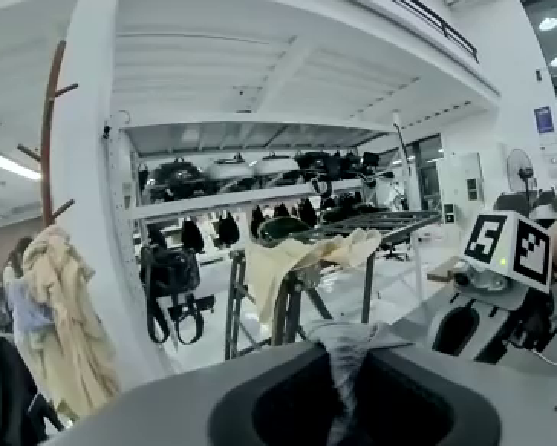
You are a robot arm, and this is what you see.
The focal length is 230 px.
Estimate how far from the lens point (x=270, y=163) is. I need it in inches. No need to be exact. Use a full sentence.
Point (x=270, y=163) sits 55 in from the camera.

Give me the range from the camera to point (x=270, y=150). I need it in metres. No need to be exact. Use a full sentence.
The camera is separated from point (x=270, y=150) by 1.95 m.

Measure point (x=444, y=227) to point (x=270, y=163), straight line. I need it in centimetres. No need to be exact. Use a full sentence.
In the real scene, point (x=444, y=227) and point (x=270, y=163) are separated by 447 cm, point to point.

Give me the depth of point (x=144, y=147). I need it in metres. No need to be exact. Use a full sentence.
Along the camera's viewing axis, point (x=144, y=147) is 1.44 m out.

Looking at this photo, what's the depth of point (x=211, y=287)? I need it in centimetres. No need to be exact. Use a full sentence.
The range from the camera to point (x=211, y=287) is 117 cm.

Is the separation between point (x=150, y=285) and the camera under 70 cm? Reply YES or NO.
NO.

